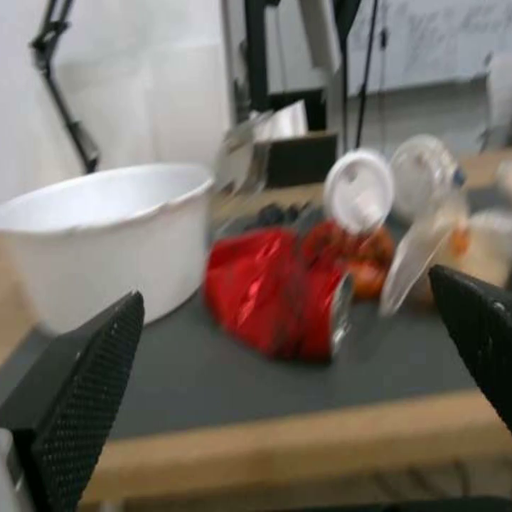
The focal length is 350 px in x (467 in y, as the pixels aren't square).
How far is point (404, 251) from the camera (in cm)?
24.8
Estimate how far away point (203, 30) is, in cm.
71.3
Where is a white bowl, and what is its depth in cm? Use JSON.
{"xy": [106, 239], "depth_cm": 28.2}
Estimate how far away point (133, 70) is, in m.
0.732
